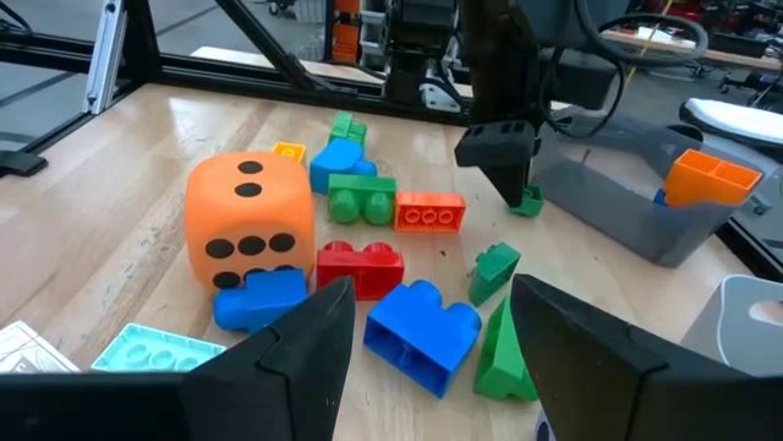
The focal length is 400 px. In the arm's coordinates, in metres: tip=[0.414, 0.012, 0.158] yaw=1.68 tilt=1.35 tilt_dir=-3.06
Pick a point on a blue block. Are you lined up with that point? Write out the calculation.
Blue block: at (420, 335)
Going straight down, the gripper lands: below the image
Gap right in the image ≈ 0.021 m
Gap up in the image ≈ 0.086 m
Image right, in the arm's axes = (cos(yaw), sin(yaw)) = (cos(1.68), sin(1.68)) = (-0.109, 0.994)
Image up, in the arm's axes = (-sin(yaw), cos(yaw)) = (-0.994, -0.109)
Move = gap right · image right + gap up · image up = 0.021 · (-0.109, 0.994) + 0.086 · (-0.994, -0.109) = (-0.088, 0.012) m
New position = tip + move = (0.414, 0.012) + (-0.088, 0.012) = (0.326, 0.024) m
Length of the move = √((-0.088)² + 0.012²) = 0.089 m
Lined up (within 0.02 m)? 0.089 ≥ 0.02, so no
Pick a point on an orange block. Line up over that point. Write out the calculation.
Orange block: at (248, 196)
Going straight down, the gripper lands: below the image
Gap right in the image ≈ -0.095 m
Gap up in the image ≈ 0.137 m
Image right, in the arm's axes = (cos(yaw), sin(yaw)) = (cos(1.68), sin(1.68)) = (-0.109, 0.994)
Image up, in the arm's axes = (-sin(yaw), cos(yaw)) = (-0.994, -0.109)
Move = gap right · image right + gap up · image up = -0.095 · (-0.109, 0.994) + 0.137 · (-0.994, -0.109) = (-0.126, -0.109) m
New position = tip + move = (0.414, 0.012) + (-0.126, -0.109) = (0.288, -0.097) m
Length of the move = √((-0.126)² + (-0.109)²) = 0.167 m
Already lined up (within 0.02 m)? 0.167 ≥ 0.02, so no
